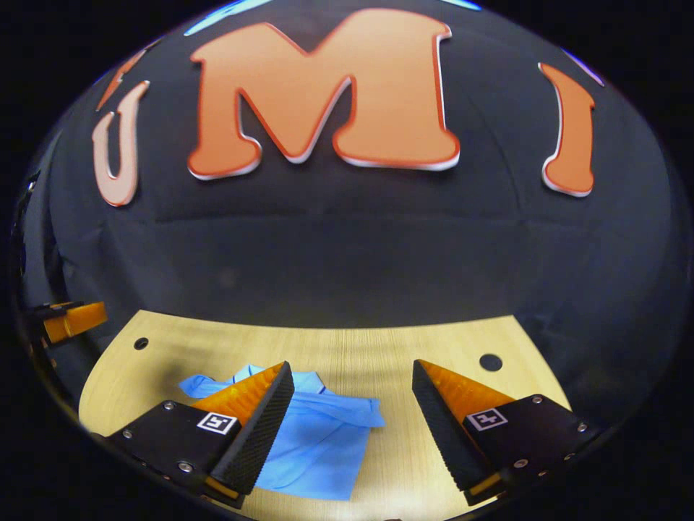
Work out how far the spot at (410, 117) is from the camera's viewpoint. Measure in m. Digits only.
0.220

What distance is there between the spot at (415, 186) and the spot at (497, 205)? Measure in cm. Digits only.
13.6

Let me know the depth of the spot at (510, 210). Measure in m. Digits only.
0.288

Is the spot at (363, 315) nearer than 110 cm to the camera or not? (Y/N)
Y

